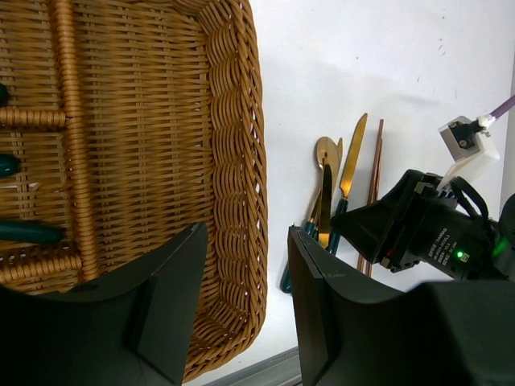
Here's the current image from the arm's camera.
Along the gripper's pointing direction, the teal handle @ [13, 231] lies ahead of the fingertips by 2.3 centimetres.
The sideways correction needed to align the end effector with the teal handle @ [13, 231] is 14.6 centimetres to the left.
